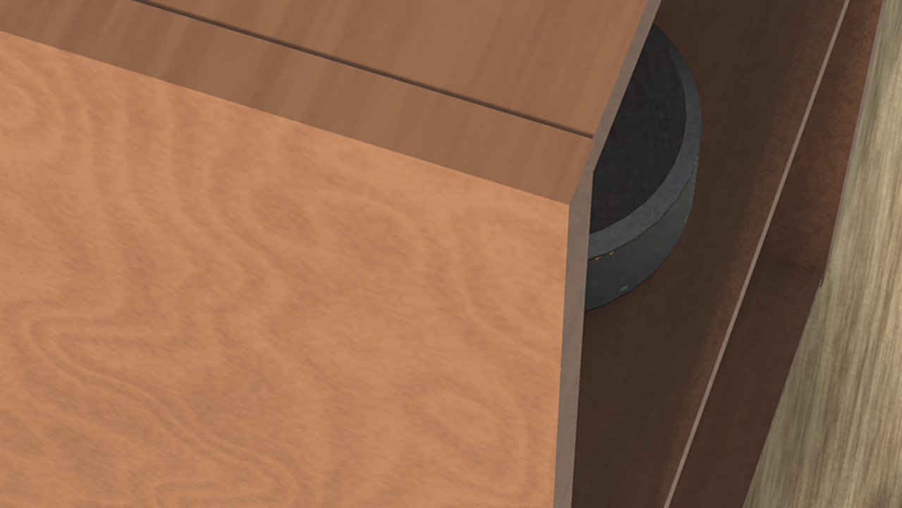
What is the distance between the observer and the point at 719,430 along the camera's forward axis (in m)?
1.021

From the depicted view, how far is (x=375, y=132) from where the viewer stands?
389 millimetres

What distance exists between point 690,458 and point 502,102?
63.6 cm

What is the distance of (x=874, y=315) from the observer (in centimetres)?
105.6

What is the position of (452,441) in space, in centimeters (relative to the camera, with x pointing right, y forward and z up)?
(0.0, 45.9, -3.0)

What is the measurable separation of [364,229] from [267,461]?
0.310 feet

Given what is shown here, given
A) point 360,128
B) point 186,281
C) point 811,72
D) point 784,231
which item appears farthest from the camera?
point 784,231

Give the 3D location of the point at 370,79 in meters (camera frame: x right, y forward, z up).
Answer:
(-0.011, 0.393, 0.024)

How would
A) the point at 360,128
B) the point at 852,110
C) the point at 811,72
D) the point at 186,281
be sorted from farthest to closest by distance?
1. the point at 852,110
2. the point at 811,72
3. the point at 186,281
4. the point at 360,128

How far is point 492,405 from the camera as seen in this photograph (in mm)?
442

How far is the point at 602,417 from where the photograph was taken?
69.6 centimetres

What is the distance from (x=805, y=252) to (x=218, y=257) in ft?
2.082

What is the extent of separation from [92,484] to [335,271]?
0.125 meters

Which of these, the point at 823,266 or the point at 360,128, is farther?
the point at 823,266

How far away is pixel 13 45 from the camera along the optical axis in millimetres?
400

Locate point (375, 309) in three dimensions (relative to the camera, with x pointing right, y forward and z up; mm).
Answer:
(-11, 429, -8)

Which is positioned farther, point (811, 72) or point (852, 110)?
point (852, 110)

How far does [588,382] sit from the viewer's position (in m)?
0.700

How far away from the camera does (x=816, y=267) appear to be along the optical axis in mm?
1052

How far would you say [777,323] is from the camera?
1.042m

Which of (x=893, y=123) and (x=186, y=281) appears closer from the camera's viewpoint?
(x=186, y=281)

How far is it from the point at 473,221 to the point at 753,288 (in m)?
0.663

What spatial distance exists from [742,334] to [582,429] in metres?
0.354
